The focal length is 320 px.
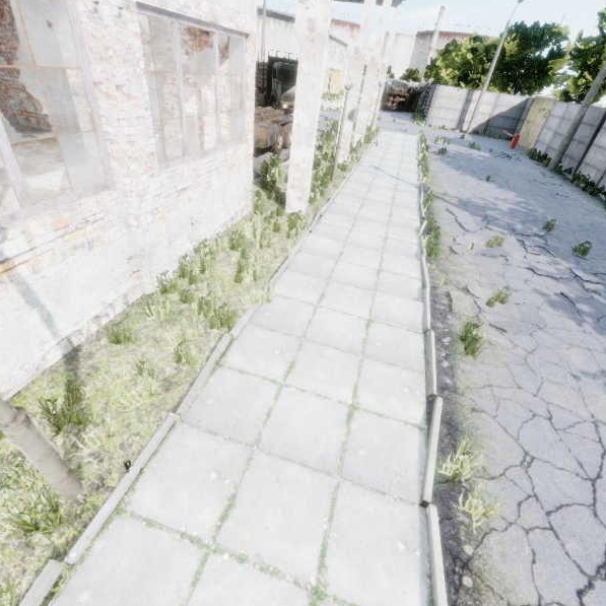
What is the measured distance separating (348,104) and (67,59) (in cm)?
1239

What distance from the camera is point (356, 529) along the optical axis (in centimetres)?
327

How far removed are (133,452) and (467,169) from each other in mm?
20744

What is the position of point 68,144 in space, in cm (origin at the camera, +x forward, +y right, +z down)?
(877, -638, -432)

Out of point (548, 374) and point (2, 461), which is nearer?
point (2, 461)

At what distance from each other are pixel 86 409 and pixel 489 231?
11.5 m

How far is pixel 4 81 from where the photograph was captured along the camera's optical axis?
9.30m

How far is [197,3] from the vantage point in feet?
17.1

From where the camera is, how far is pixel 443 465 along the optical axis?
3884 mm

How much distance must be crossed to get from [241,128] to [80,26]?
4.66m

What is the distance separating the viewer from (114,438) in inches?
146

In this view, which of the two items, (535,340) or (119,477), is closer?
(119,477)

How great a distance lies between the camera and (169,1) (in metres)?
4.64

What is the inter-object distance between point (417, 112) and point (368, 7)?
36.0 m

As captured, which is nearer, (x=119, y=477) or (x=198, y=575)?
(x=198, y=575)

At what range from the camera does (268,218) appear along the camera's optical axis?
29.2 ft

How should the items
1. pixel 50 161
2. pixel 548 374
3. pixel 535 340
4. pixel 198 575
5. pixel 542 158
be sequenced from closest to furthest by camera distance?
pixel 198 575
pixel 548 374
pixel 535 340
pixel 50 161
pixel 542 158

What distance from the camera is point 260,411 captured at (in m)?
4.21

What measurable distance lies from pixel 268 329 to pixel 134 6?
462 centimetres

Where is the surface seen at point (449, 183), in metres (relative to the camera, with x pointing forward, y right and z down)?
(15.15, 6.88, -5.65)

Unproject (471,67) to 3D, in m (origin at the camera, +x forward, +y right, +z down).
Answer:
(31.58, 16.65, -23.29)

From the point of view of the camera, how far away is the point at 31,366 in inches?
163

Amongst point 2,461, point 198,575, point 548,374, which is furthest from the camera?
point 548,374
